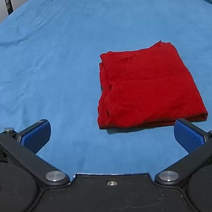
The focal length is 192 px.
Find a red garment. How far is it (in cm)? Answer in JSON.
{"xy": [149, 85], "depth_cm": 42.1}
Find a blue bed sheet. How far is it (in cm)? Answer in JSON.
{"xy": [37, 53], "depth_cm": 61.5}
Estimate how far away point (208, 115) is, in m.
0.38
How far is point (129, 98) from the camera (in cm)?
39.3
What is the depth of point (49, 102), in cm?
43.8
